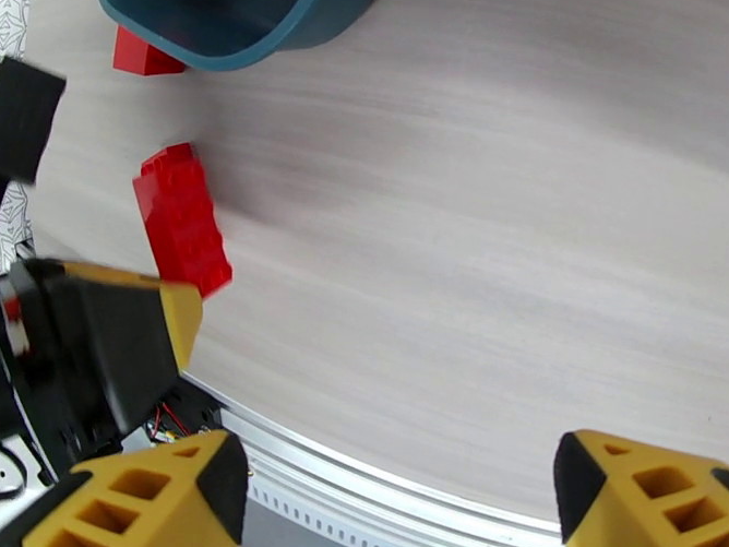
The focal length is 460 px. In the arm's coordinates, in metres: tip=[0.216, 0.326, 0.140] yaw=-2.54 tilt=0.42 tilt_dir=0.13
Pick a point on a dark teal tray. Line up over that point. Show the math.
Dark teal tray: at (234, 3)
Where the gripper would land: (519, 267)
Error right in the picture: about -0.151 m
Error up in the picture: about 0.133 m
Picture right, in the arm's axes = (cos(yaw), sin(yaw)) = (cos(-2.54), sin(-2.54)) = (-0.824, -0.566)
Picture up, in the arm's axes = (-sin(yaw), cos(yaw)) = (0.566, -0.824)
Move = error right * picture right + error up * picture up = -0.151 * (-0.824, -0.566) + 0.133 * (0.566, -0.824) = (0.200, -0.024) m
Target = tip + move = (0.216, 0.326) + (0.200, -0.024) = (0.416, 0.302) m
Distance to move = sqrt(0.200^2 + (-0.024)^2) = 0.201 m
Lined up already (within 0.02 m)? 0.201 >= 0.02, so no
